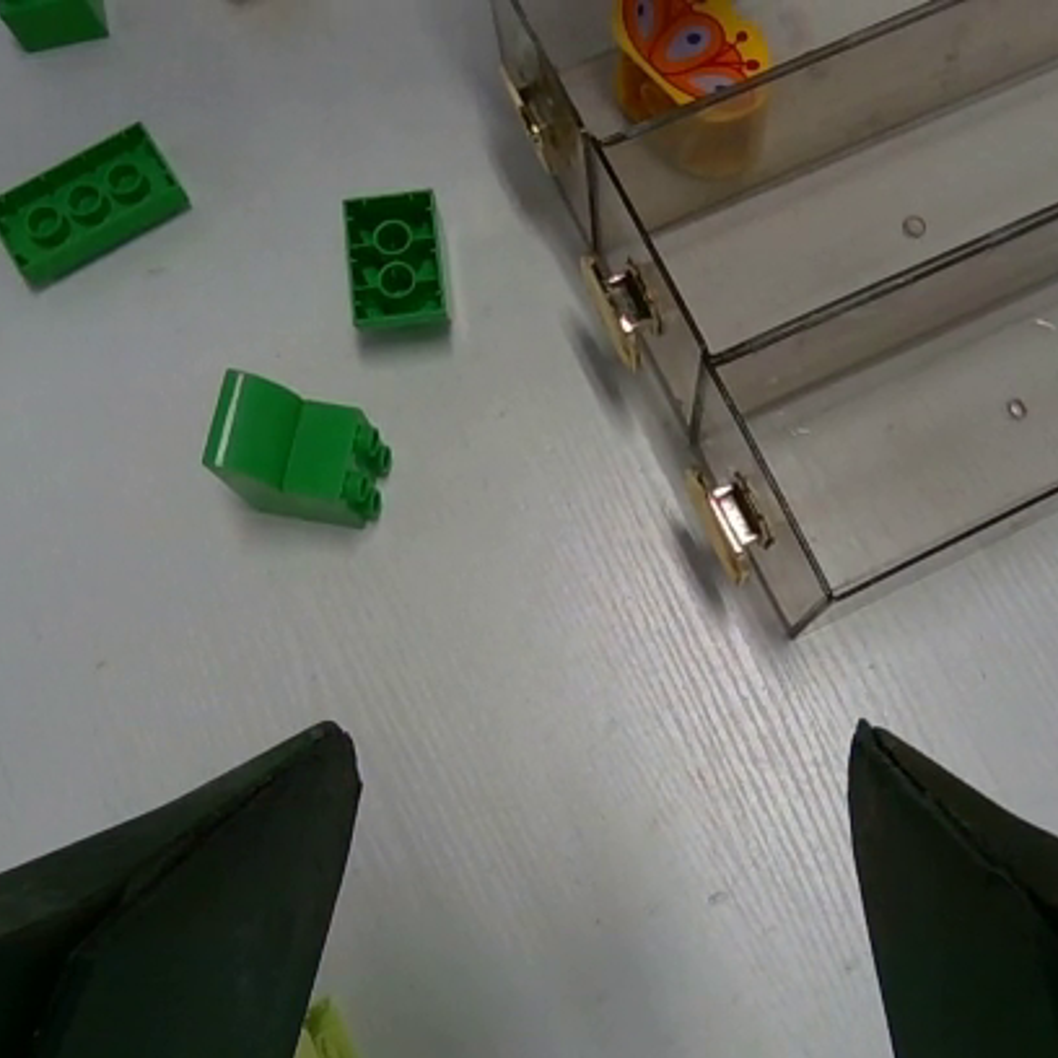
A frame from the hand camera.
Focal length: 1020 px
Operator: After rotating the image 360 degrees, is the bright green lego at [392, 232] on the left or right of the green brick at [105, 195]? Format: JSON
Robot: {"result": "right"}
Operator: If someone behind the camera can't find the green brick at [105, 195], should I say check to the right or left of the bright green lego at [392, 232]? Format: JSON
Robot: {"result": "left"}
